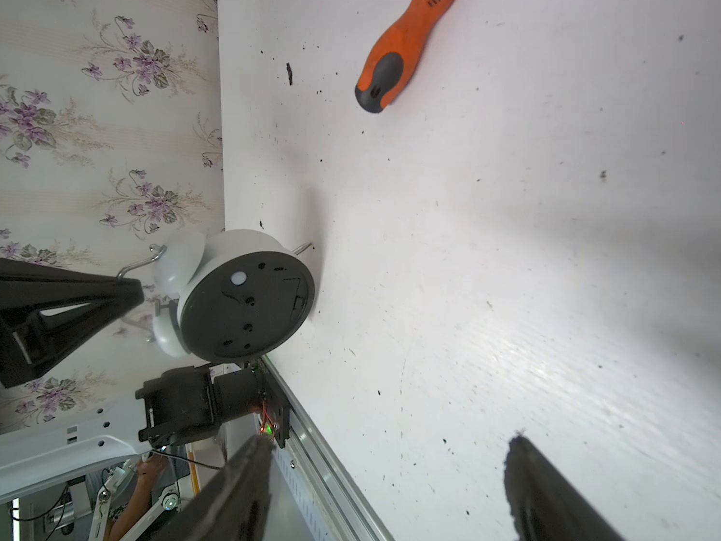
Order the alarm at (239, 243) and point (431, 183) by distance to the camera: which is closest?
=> Point (431, 183).
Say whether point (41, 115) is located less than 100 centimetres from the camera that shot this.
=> Yes.
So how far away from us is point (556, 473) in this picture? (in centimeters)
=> About 7.2 centimetres.
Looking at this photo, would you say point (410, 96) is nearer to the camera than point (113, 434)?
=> Yes.
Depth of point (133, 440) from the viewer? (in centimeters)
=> About 40.4 centimetres.
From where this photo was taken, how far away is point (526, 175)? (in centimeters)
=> About 14.4 centimetres.
